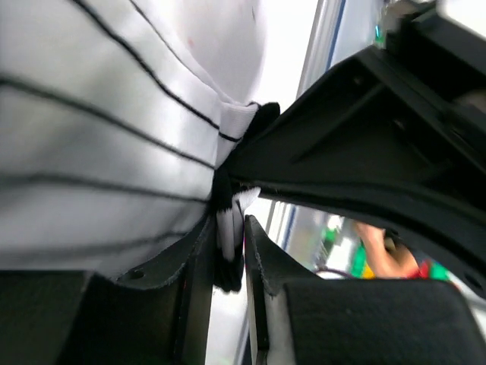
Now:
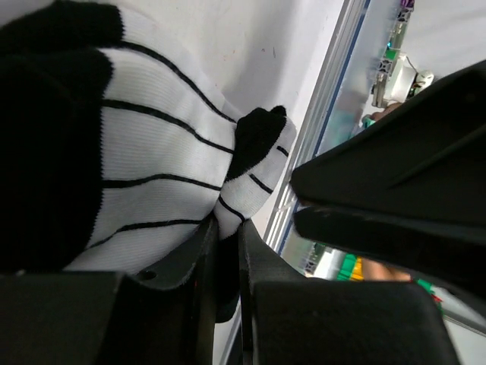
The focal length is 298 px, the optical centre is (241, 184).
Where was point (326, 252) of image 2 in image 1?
[335, 246]
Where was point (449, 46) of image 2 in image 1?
hidden
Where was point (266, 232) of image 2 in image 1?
[269, 219]
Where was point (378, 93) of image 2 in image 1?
hidden
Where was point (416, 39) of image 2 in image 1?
hidden
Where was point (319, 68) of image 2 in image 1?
[306, 42]
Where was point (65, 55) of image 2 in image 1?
out of view
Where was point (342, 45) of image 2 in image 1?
[327, 20]
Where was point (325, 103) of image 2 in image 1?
hidden
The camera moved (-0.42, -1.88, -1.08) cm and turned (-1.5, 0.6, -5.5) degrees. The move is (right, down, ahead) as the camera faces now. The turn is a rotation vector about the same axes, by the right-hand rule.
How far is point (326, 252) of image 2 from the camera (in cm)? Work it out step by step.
Same point in image 1: (335, 246)
Lens distortion: small
With the camera's turn undone = (335, 246) rotated by (1.5, -0.6, 5.5) degrees = (325, 246)
Disparity in y = 246 - 252 = -6 px, too small to triangulate
Depth by eye ≈ 97.2 cm
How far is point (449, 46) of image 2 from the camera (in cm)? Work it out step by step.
Same point in image 1: hidden, so can't triangulate
Depth by eye ≈ 149.6 cm
